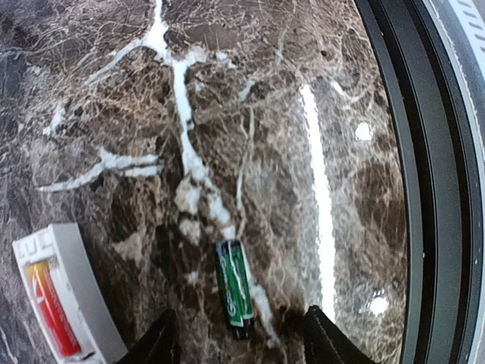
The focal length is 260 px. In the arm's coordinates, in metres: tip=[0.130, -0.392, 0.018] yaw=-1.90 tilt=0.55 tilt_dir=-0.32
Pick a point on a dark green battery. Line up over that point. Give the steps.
Dark green battery: at (233, 277)
Where the gripper would land: (242, 318)
Gap right in the picture ≈ -0.003 m
Gap up in the picture ≈ 0.018 m
Picture right, in the arm's axes = (cos(yaw), sin(yaw)) = (cos(-1.90), sin(-1.90)) = (-0.323, -0.946)
Picture up, in the arm's axes = (-sin(yaw), cos(yaw)) = (0.946, -0.323)
Move = gap right * picture right + gap up * picture up = -0.003 * (-0.323, -0.946) + 0.018 * (0.946, -0.323) = (0.018, -0.003) m
Target = tip + move = (0.130, -0.392) + (0.018, -0.003) = (0.148, -0.395) m
Distance to move = sqrt(0.018^2 + (-0.003)^2) = 0.018 m
Lined up already (within 0.02 m)? 0.018 < 0.02, so yes
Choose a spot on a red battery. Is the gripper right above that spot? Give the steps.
Red battery: at (39, 271)
Where the gripper would land: (242, 318)
Gap right in the picture ≈ -0.085 m
Gap up in the picture ≈ 0.016 m
Picture right, in the arm's axes = (cos(yaw), sin(yaw)) = (cos(-1.90), sin(-1.90)) = (-0.323, -0.946)
Picture up, in the arm's axes = (-sin(yaw), cos(yaw)) = (0.946, -0.323)
Move = gap right * picture right + gap up * picture up = -0.085 * (-0.323, -0.946) + 0.016 * (0.946, -0.323) = (0.043, 0.075) m
Target = tip + move = (0.130, -0.392) + (0.043, 0.075) = (0.173, -0.317) m
Distance to move = sqrt(0.043^2 + 0.075^2) = 0.086 m
Lined up (within 0.02 m)? 0.086 >= 0.02, so no
